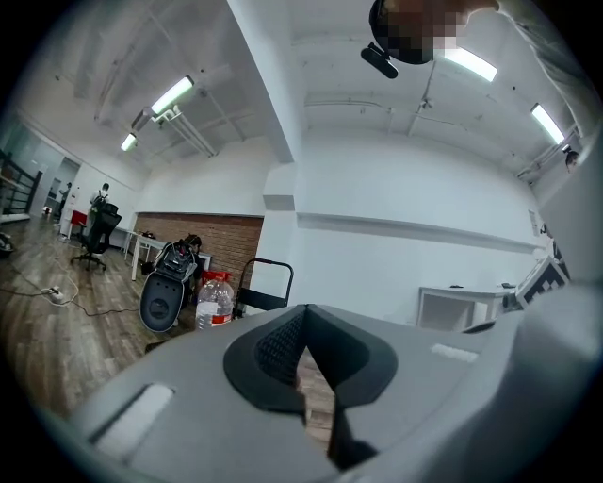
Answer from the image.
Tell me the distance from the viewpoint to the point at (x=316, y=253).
3.34 meters
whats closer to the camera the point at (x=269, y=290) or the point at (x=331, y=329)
the point at (x=331, y=329)
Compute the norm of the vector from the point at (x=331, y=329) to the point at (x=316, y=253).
3.28 meters
